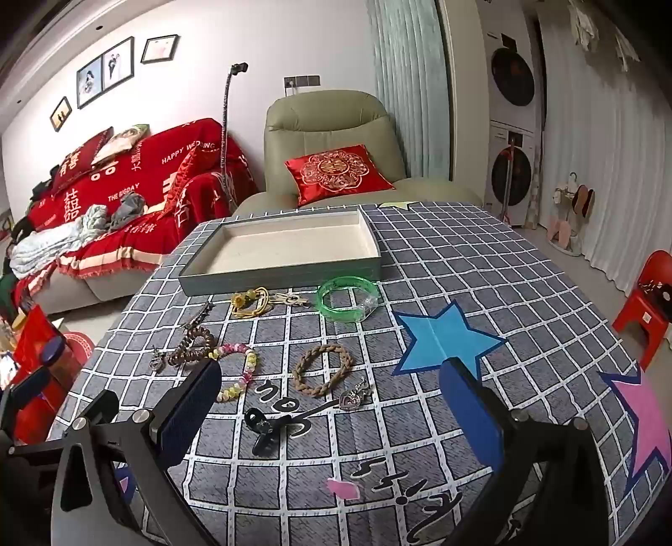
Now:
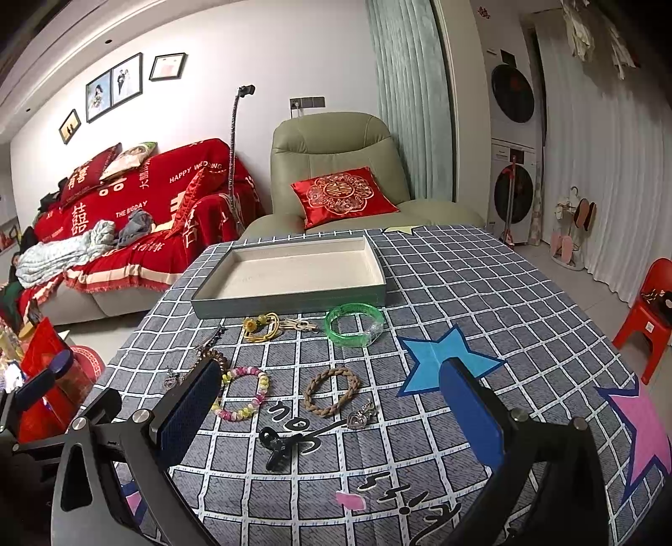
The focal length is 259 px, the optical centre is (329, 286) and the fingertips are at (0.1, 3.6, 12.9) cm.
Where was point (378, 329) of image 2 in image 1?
[372, 303]
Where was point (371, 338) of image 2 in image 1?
[364, 313]
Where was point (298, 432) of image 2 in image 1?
[287, 413]
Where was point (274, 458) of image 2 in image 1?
[261, 442]
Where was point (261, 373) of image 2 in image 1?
[249, 350]
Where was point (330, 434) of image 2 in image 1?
[321, 415]
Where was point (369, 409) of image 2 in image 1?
[363, 388]
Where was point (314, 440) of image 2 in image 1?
[304, 422]
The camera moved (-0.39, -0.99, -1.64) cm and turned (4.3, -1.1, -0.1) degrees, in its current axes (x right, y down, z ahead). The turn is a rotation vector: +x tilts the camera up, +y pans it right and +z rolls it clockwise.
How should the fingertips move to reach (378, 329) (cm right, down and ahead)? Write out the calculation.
In image 1: (372, 303)
Lens distortion: small
With the camera's turn undone = (372, 303) rotated by (-4.3, 1.1, 0.1) degrees = (377, 323)
Disparity in y = 323 − 329 = -6 px, too small to triangulate
Estimated depth ≈ 30.3 cm
Right of the camera ≈ 5.9 cm
Down from the camera ≈ 5.0 cm
Offset = (right, down, depth) − fingertips = (5.9, 5.0, 30.3) − (0.1, 3.6, 12.9) = (5.8, 1.4, 17.4) cm
Between the fingers? no
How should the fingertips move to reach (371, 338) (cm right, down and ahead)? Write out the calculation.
In image 1: (364, 313)
Lens distortion: small
With the camera's turn undone = (364, 313) rotated by (-4.3, 1.1, 0.1) degrees = (369, 333)
Disparity in y = 333 − 338 = -5 px, too small to triangulate
Estimated depth ≈ 29.4 cm
Right of the camera ≈ 4.9 cm
Down from the camera ≈ 6.0 cm
Offset = (right, down, depth) − fingertips = (4.9, 6.0, 29.4) − (0.1, 3.6, 12.9) = (4.8, 2.4, 16.5) cm
Between the fingers? no
